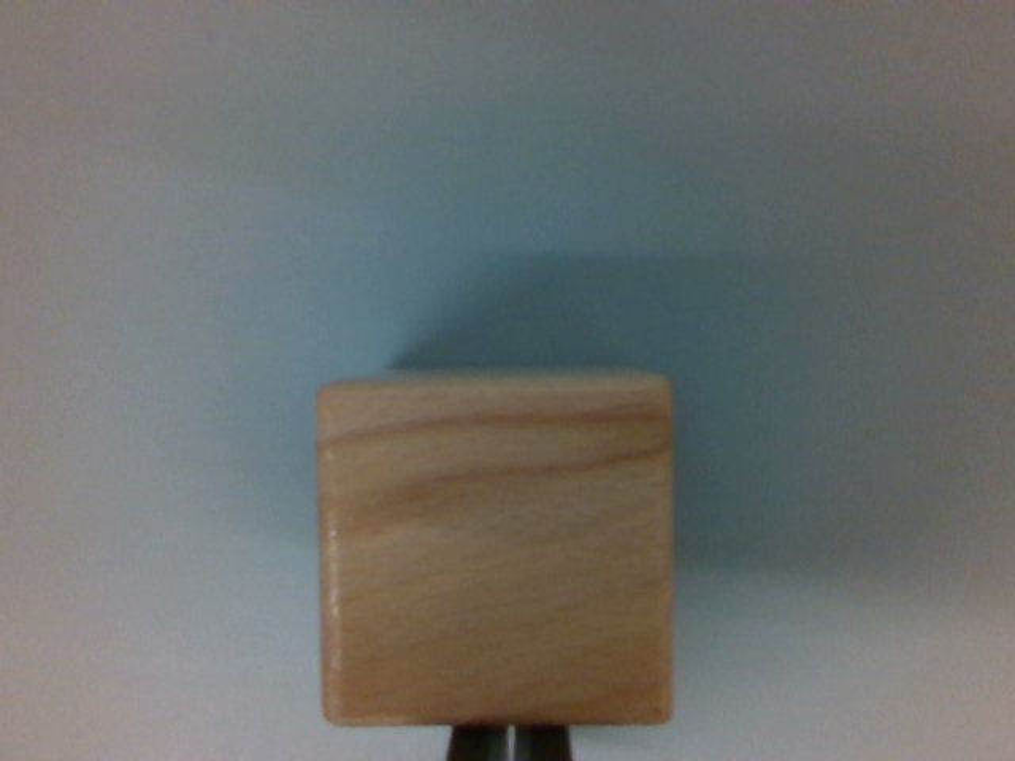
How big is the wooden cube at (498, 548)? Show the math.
True size ≈ 4.3 cm
Edges: (322, 551), (672, 547)
Size in the image = √((672 - 322)² + (551 - 547)²) = 350 px
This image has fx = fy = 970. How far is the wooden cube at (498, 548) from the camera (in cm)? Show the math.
Depth = focal length × true size / size in the image = 970 × 4.3 / 350 = 11.9 cm
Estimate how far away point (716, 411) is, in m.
0.16
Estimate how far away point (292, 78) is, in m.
0.16
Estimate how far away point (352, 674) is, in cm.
12.0
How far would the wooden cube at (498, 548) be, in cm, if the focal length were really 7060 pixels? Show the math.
Depth = focal length × true size / size in the image = 7060 × 4.3 / 350 = 86.7 cm
